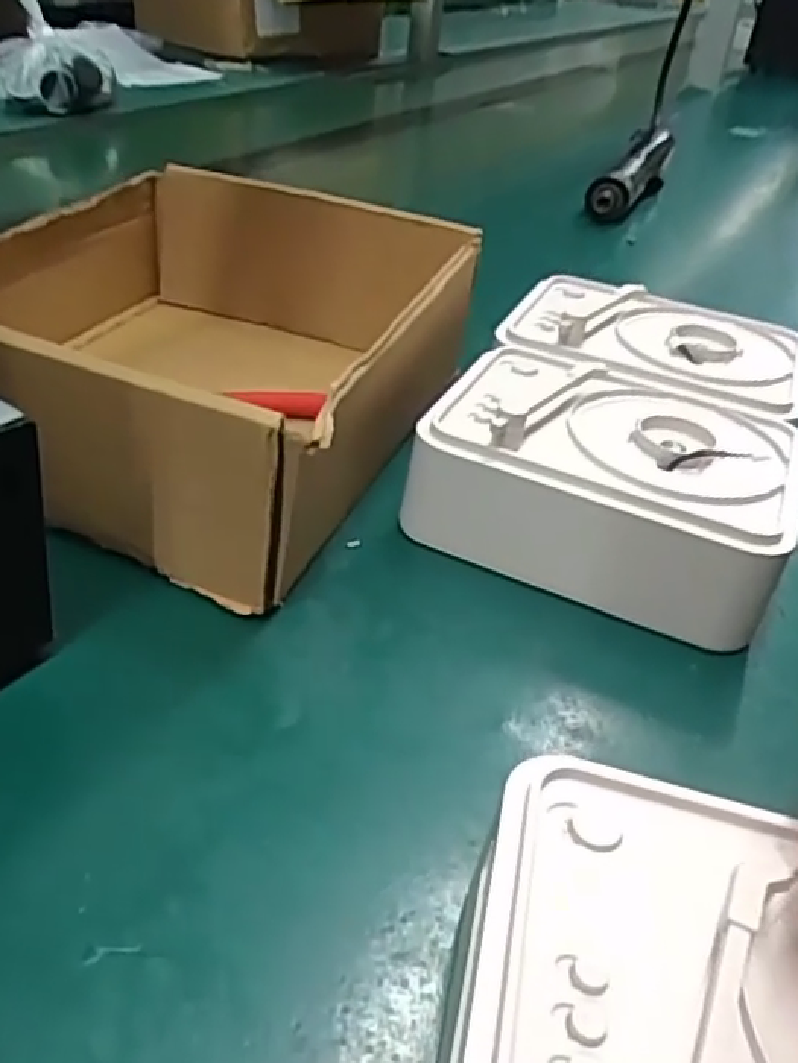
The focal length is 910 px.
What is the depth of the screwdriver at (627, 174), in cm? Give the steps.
Edges: (673, 135), (590, 219)
Real size across the line of sight ≈ 9.9 cm
Apparent size = √((673 − 590)² + (219 − 135)²) = 118 px
Distance = focal length × real size ÷ apparent size = 910 × 9.9 ÷ 118 = 76.3 cm
